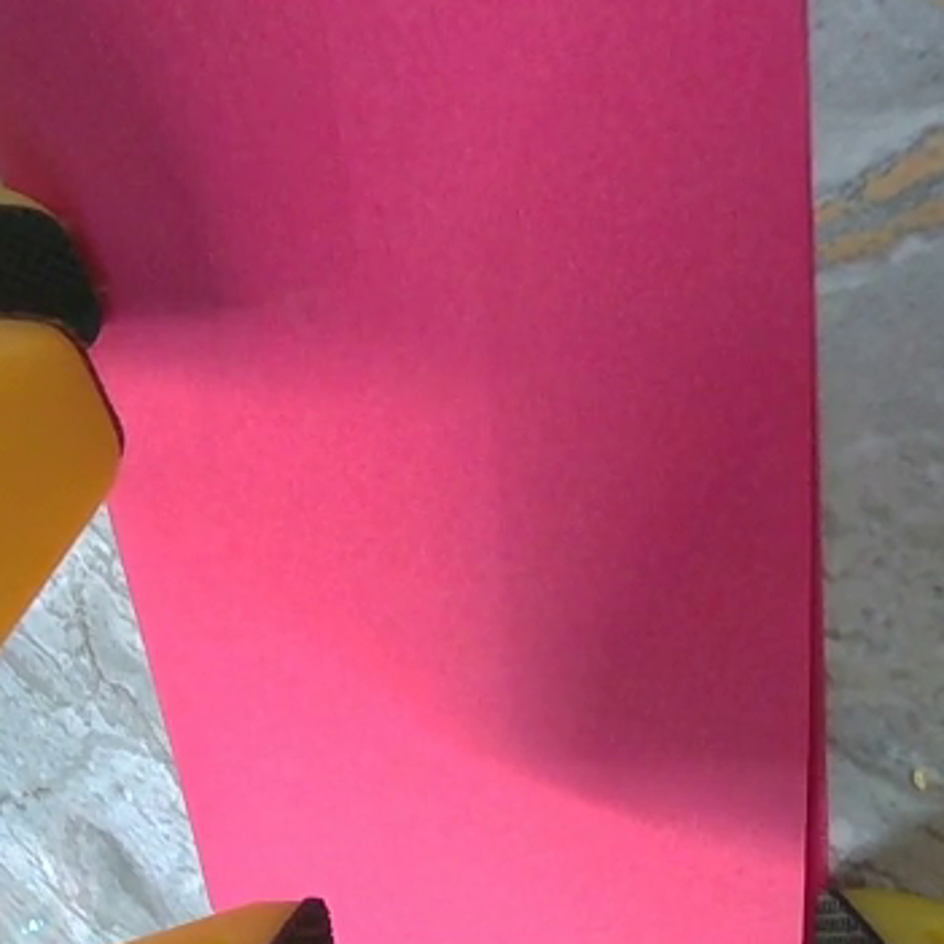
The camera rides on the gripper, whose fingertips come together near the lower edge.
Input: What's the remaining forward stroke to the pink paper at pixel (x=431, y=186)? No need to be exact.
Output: about 2 centimeters
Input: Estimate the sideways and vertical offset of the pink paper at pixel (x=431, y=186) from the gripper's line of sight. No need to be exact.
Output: 1 centimeter to the left, 6 centimeters up
